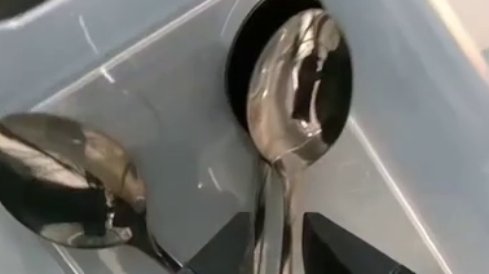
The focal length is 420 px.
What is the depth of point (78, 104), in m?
0.147
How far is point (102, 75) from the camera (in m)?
0.150
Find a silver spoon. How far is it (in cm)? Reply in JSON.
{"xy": [66, 184], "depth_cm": 13.2}
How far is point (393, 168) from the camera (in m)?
0.170
